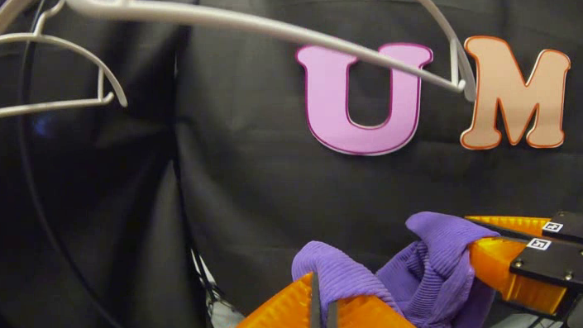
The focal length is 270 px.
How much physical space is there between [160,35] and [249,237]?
2.101 feet

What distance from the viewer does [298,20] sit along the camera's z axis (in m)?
0.53

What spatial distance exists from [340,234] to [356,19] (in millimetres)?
579

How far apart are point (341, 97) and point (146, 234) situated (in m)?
0.62

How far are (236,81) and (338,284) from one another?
1.996 feet

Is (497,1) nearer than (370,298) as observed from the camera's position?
No

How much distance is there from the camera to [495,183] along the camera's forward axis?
483 mm

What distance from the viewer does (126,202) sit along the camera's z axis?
0.55 m

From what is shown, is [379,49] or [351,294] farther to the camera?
[379,49]

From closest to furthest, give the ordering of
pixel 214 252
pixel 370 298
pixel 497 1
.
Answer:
pixel 370 298
pixel 497 1
pixel 214 252

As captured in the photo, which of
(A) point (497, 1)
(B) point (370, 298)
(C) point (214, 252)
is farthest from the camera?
(C) point (214, 252)

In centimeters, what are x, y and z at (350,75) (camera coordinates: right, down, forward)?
(12.6, -22.1, 54.0)

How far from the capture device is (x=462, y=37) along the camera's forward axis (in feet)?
1.34

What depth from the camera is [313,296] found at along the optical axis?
0.11 m

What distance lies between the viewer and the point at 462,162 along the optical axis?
49.7 cm

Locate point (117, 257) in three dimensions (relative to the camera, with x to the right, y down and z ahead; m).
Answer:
(-0.431, 0.258, 0.506)

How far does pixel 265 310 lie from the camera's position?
0.326ft

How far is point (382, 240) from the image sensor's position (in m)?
0.60

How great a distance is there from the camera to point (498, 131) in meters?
0.44

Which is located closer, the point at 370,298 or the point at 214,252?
the point at 370,298

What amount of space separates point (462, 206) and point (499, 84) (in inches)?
13.03

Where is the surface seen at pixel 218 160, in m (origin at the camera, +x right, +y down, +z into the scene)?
(-0.195, -0.009, 0.687)

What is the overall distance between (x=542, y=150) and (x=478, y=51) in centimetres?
31.9
